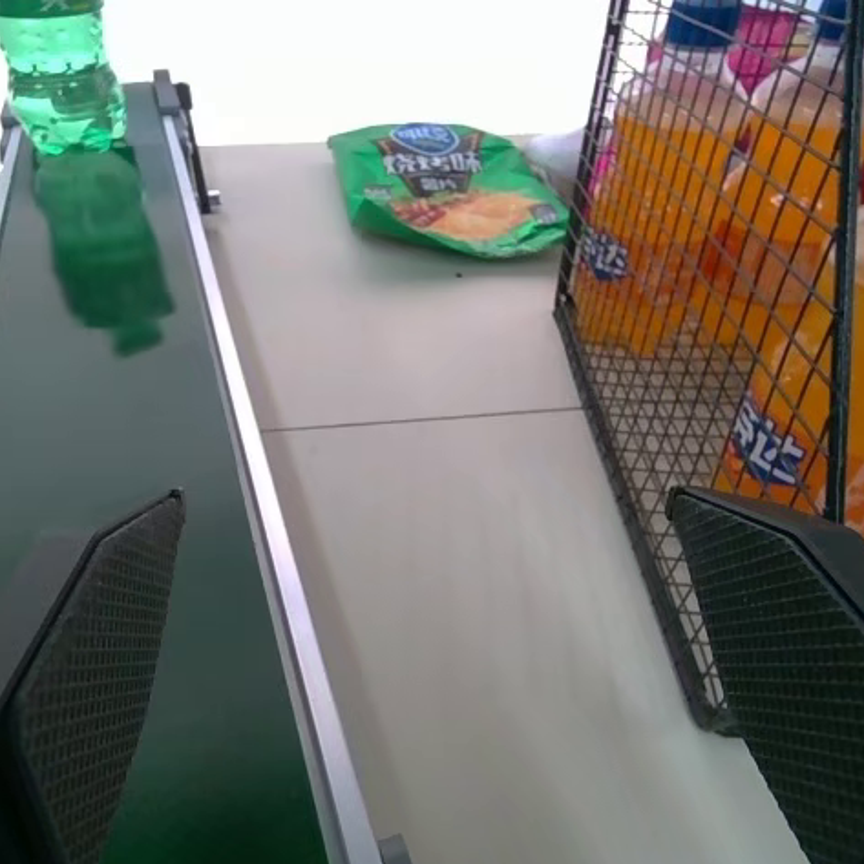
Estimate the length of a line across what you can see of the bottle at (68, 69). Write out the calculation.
Physical size ≈ 5.7 cm
Edge pixels: (9, 83), (107, 60)
Apparent size = √((107 - 9)² + (83 - 60)²) = 101 px
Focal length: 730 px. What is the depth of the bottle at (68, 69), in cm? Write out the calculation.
Distance = focal length × physical size / apparent size = 730 × 5.7 / 101 = 41.2 cm
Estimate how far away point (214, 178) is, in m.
0.549
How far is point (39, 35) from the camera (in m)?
0.391
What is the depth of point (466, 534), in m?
0.284
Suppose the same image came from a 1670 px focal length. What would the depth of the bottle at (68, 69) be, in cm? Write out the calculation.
Distance = focal length × physical size / apparent size = 1670 × 5.7 / 101 = 94.2 cm
